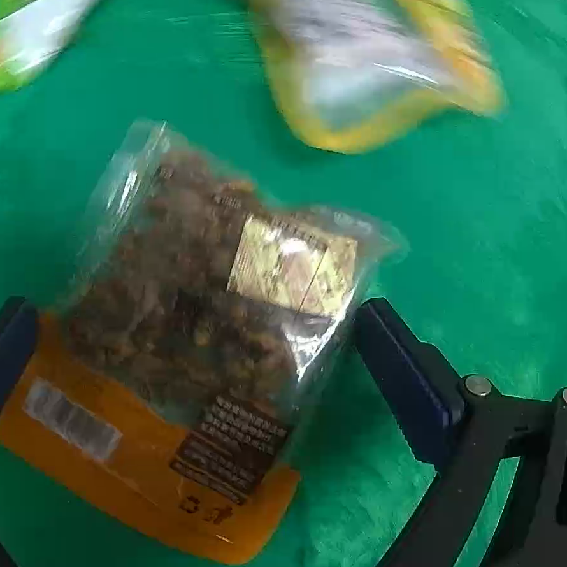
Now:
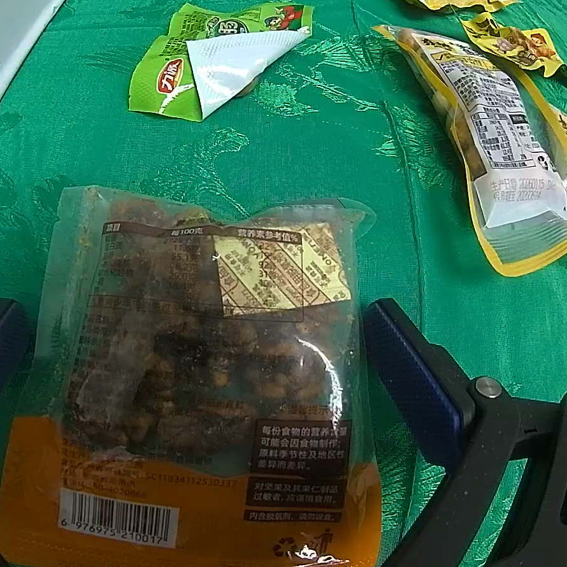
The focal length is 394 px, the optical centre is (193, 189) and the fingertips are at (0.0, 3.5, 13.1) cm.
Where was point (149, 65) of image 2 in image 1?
out of view
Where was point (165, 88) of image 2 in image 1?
out of view
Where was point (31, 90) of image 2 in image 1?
out of view
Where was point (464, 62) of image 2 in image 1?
out of view
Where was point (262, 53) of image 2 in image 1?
[77, 3]
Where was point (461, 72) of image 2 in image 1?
out of view
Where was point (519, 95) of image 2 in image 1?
out of view
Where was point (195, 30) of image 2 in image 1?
[20, 2]
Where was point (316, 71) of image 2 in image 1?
[129, 3]
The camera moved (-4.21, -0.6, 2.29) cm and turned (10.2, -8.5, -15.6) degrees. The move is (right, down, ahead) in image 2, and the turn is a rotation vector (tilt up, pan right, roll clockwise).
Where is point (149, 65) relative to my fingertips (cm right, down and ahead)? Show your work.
Match in image 1: out of view, so can't triangulate
Estimated depth ≈ 15.9 cm
Right of the camera ≈ -1.9 cm
Down from the camera ≈ -5.2 cm
From the fingertips = (right, down, depth) - fingertips = (-1.9, -5.2, 15.9) - (0.0, 3.5, 13.1) = (-1.9, -8.7, 2.8) cm
Is that point where the fingertips would close? no
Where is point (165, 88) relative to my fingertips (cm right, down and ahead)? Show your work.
Match in image 1: out of view, so can't triangulate
Estimated depth ≈ 15.5 cm
Right of the camera ≈ -1.2 cm
Down from the camera ≈ -4.1 cm
From the fingertips = (right, down, depth) - fingertips = (-1.2, -4.1, 15.5) - (0.0, 3.5, 13.1) = (-1.2, -7.6, 2.4) cm
Is that point where the fingertips would close? no
